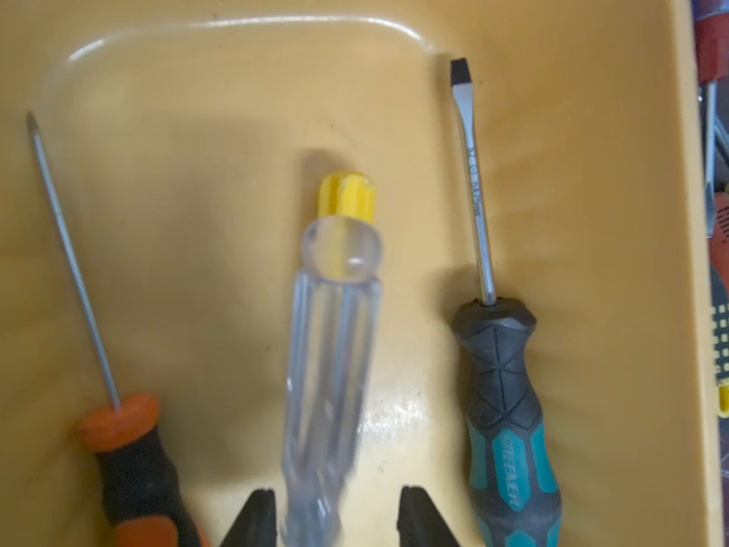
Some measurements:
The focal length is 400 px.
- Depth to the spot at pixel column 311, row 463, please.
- approximately 0.096 m
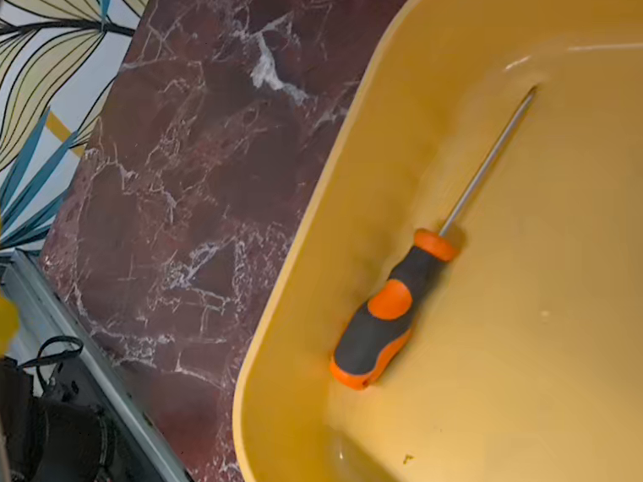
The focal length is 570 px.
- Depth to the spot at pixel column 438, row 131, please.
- approximately 0.321 m
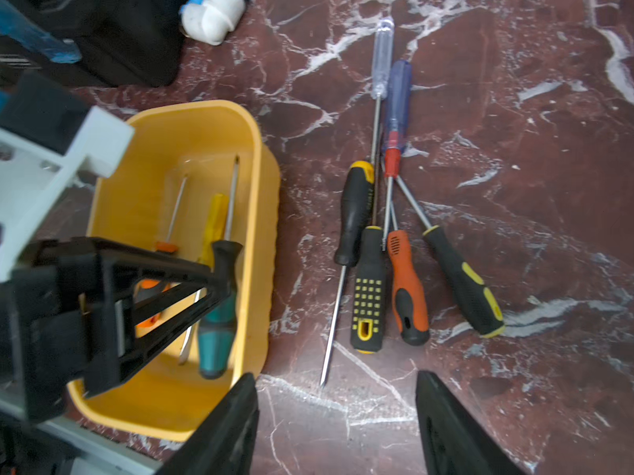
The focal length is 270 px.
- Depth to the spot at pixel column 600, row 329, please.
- approximately 0.179 m
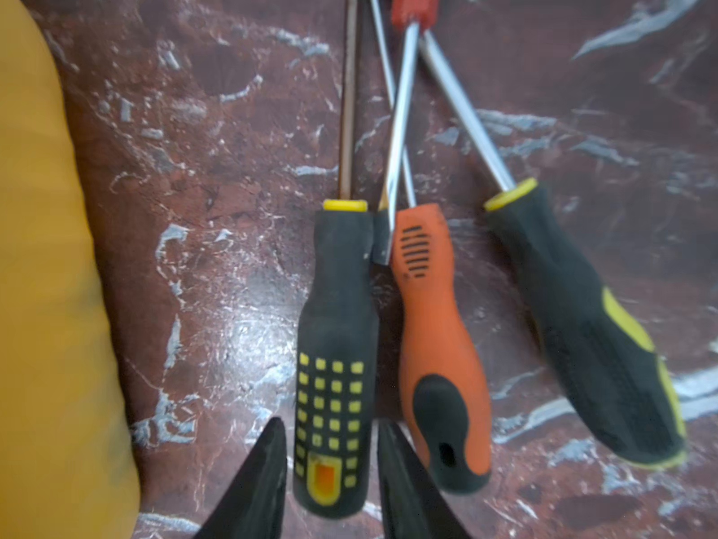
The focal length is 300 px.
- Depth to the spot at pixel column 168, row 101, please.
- approximately 0.098 m
